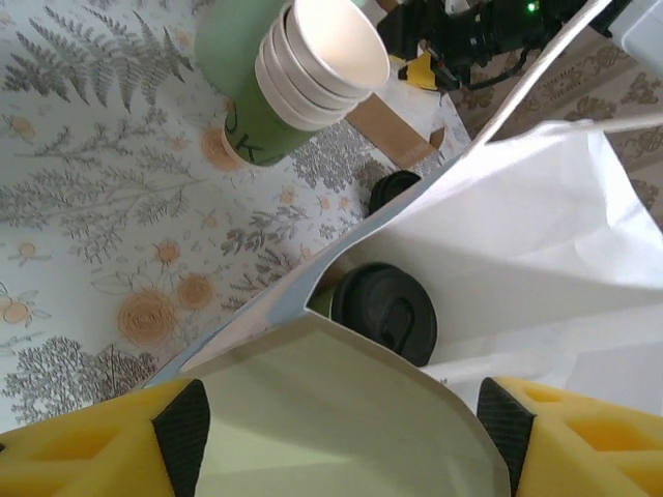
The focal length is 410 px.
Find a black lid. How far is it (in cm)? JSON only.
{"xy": [390, 186], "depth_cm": 47.1}
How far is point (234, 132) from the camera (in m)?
0.36
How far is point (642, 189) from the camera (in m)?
0.61
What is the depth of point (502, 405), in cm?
8.2
